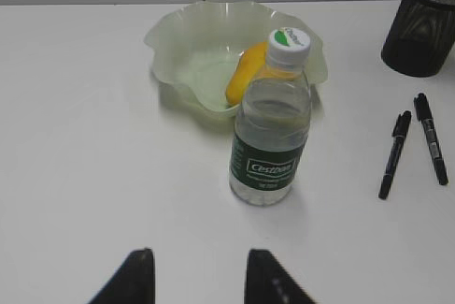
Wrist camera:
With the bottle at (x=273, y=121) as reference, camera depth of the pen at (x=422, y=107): farther.
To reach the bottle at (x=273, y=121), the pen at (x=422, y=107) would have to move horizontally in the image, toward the left.
